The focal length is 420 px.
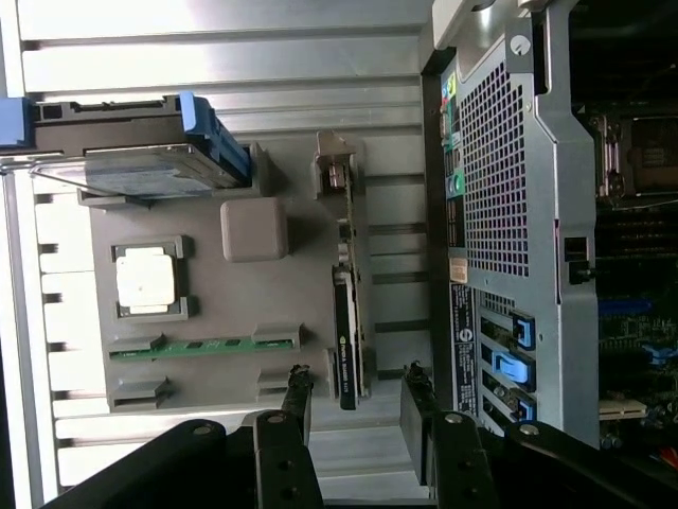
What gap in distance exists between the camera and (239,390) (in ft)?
1.10

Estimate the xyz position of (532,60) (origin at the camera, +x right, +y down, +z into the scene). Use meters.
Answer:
(0.086, -0.088, 0.184)

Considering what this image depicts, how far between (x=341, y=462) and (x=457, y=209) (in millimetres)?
225

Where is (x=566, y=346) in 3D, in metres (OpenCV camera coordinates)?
(0.096, 0.037, 0.174)

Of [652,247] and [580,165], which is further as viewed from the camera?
[652,247]

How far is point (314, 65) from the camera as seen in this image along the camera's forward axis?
33.2cm

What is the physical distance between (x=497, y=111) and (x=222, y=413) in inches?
11.62

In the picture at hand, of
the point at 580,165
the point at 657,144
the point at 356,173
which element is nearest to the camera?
the point at 580,165

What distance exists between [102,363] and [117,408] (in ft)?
0.16

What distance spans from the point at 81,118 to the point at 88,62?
0.654 ft

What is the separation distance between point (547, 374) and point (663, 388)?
23.0 cm

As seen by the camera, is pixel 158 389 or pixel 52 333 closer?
pixel 158 389

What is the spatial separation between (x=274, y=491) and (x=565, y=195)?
0.520 feet

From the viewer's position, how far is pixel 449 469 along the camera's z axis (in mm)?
81

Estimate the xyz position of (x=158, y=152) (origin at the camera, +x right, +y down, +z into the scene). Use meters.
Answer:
(-0.081, -0.048, 0.187)

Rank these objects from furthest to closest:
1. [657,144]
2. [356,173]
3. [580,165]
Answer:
[657,144], [356,173], [580,165]

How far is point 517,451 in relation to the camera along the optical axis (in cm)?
9.4

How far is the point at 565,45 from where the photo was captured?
0.605 feet

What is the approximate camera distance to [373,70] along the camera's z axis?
333mm

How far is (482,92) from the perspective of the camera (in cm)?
24.3

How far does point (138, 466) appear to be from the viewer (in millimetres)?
82

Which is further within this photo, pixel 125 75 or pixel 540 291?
pixel 125 75

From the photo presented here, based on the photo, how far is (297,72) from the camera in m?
0.33
